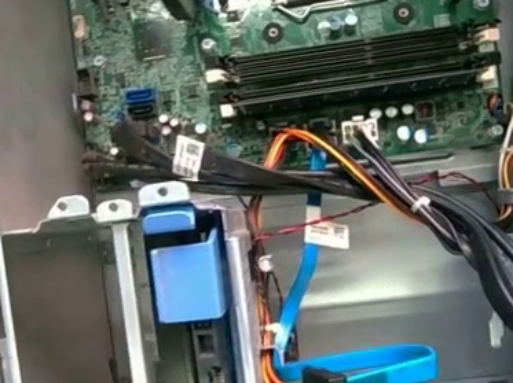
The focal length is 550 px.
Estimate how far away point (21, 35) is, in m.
0.27
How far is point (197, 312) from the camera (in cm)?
18.7
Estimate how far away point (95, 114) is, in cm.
32.6
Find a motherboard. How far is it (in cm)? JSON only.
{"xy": [231, 24], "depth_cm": 31.8}
